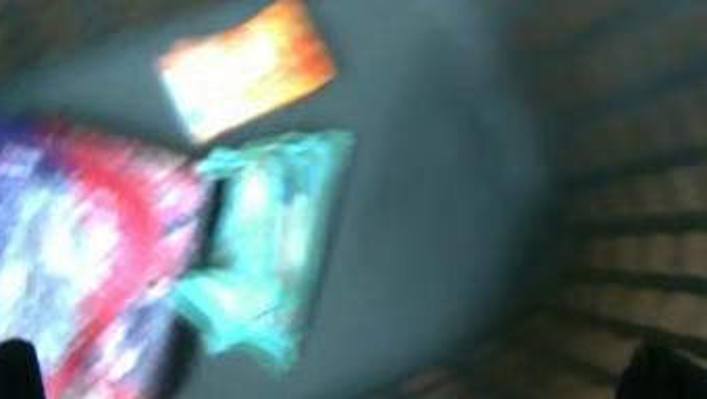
The distance from the camera to pixel (25, 325) is 29.2 centimetres.
As for pixel (352, 258) and pixel (701, 356), the farther away is pixel (352, 258).
The distance of pixel (412, 343) from pixel (7, 69) is about 26.1 centimetres.
Pixel (352, 258) lies at a distance from pixel (159, 69) of about 15.2 centimetres.
